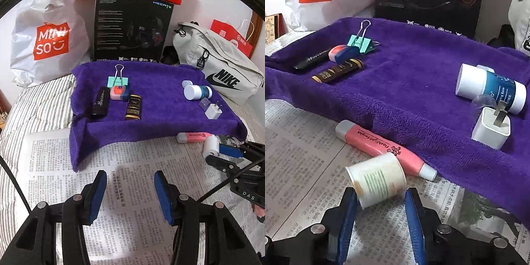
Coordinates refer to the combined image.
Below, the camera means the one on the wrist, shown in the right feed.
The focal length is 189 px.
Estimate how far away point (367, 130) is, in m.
0.15
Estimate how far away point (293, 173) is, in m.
0.14
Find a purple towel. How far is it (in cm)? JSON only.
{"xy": [407, 96], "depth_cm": 18.8}
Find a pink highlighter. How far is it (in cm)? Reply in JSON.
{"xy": [383, 149], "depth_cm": 13.8}
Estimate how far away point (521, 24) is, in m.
0.18
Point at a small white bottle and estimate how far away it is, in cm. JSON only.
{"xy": [377, 180], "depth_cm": 11.3}
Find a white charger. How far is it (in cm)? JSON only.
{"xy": [490, 127], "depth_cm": 12.4}
